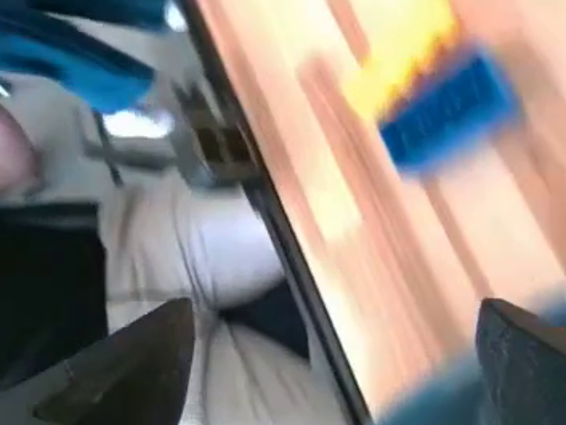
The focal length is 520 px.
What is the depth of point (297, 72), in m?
0.347
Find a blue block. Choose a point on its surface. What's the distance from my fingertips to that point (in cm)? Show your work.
Where the fingertips would meet: at (339, 323), depth ≈ 10.9 cm
Blue block: at (465, 105), depth ≈ 24.3 cm
Forward = object depth − fingertip depth = 24.3 − 10.9 = 13.4 cm
Right of the fingertips ≈ 7.2 cm
Down from the fingertips ≈ -7.9 cm
Straight-line distance = √(forward² + right² + down²) = √(13.4² + 7.2² + (-7.9)²) = 17.1 cm
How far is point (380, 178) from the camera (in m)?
0.305
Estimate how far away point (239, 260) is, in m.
0.762
